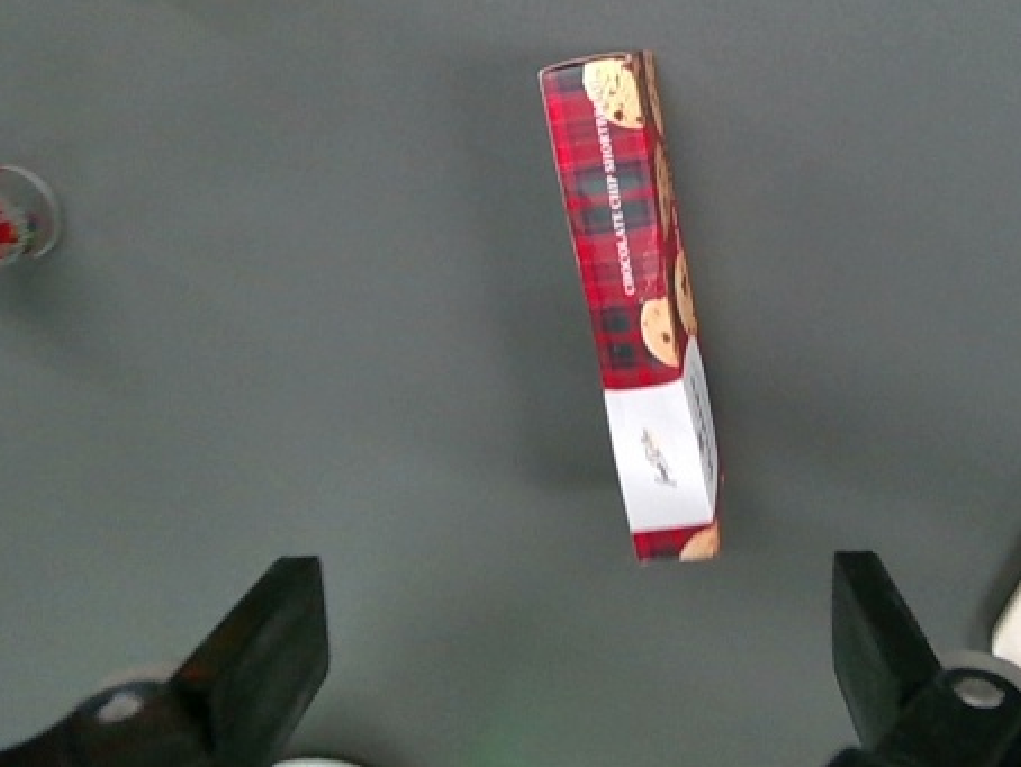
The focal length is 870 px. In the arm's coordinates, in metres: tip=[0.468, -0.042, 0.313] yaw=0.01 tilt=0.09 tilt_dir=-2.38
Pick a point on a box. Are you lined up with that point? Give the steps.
Box: pixel (601, 97)
Going straight down, the gripper lands at: (640, 279)
Offset right in the image: about -0.015 m
Offset up in the image: about 0.078 m
Image right, in the arm's axes = (cos(yaw), sin(yaw)) = (cos(0.01), sin(0.01)) = (1.000, 0.010)
Image up, in the arm's axes = (-sin(yaw), cos(yaw)) = (-0.010, 1.000)
Move = offset right * image right + offset up * image up = -0.015 * (1.000, 0.010) + 0.078 * (-0.010, 1.000) = (-0.016, 0.078) m
New position = tip + move = (0.468, -0.042) + (-0.016, 0.078) = (0.452, 0.036) m
Length of the move = sqrt((-0.016)^2 + 0.078^2) = 0.080 m
Lined up (within 0.02 m)? 0.080 >= 0.02, so no
